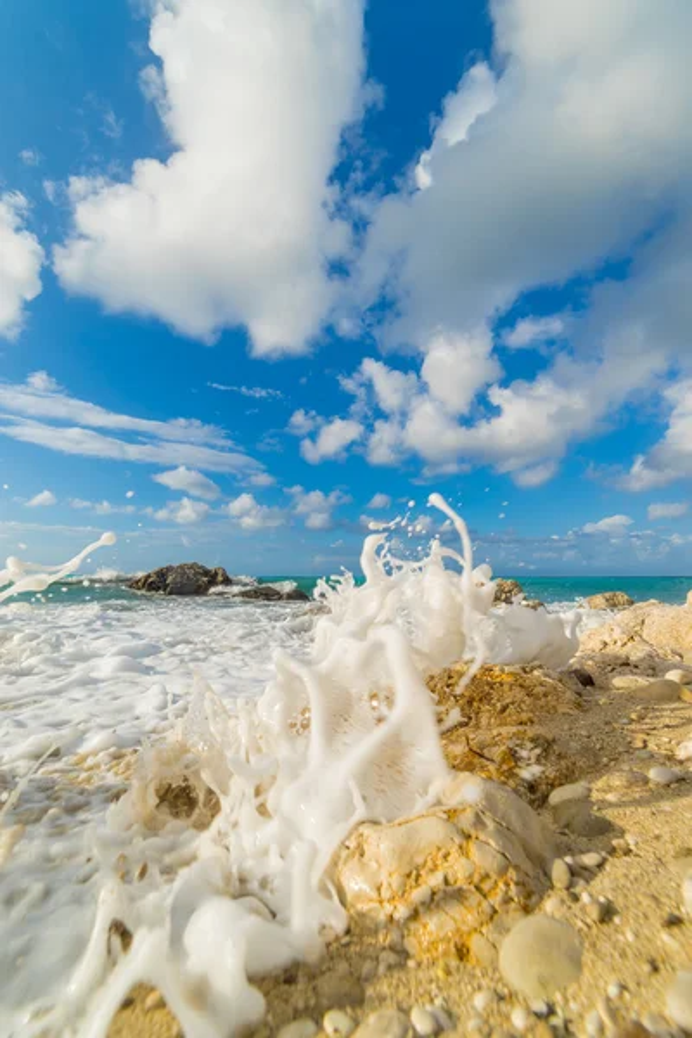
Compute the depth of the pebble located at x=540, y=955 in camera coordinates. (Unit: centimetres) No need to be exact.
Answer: About 64cm.
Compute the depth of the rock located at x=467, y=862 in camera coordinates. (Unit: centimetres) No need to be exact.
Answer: About 74cm.
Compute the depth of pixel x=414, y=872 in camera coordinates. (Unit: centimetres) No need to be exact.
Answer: About 75cm.
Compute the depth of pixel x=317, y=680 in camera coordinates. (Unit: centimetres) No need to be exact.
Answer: About 95cm.
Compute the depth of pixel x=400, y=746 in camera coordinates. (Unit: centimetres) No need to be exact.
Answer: About 90cm.
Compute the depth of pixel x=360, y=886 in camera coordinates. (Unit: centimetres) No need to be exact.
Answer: About 77cm.
